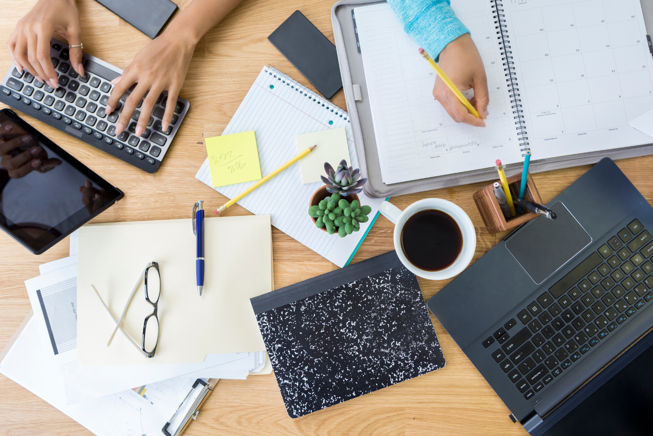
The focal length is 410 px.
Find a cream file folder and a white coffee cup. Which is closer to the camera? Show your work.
Cream file folder: at (179, 287), depth ≈ 61.3 cm
White coffee cup: at (448, 210), depth ≈ 55.6 cm
Depths: 55.6 < 61.3
Closer to the camera: white coffee cup
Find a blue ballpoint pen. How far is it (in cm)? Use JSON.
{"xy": [200, 242], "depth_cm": 60.3}
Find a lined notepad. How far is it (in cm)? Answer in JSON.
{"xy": [277, 148], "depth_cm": 63.1}
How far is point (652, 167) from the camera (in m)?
0.615
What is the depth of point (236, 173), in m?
0.622
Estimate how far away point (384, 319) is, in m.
0.607
